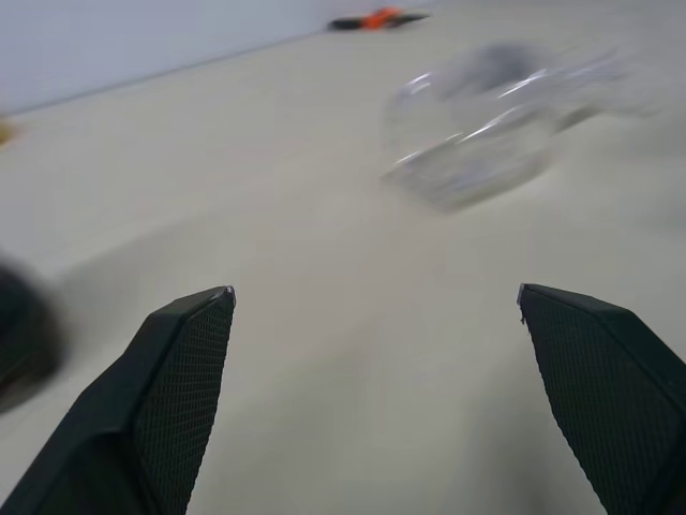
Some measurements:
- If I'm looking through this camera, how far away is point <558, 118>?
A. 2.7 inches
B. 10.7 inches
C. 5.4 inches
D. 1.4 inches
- B
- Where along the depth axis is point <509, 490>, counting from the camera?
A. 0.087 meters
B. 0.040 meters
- A
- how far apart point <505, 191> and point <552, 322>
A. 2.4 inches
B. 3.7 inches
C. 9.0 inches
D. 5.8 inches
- D
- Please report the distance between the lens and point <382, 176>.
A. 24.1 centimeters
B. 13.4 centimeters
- A
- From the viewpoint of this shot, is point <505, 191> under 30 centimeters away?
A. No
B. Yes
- B
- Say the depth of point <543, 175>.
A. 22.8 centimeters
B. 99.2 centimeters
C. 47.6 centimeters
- A
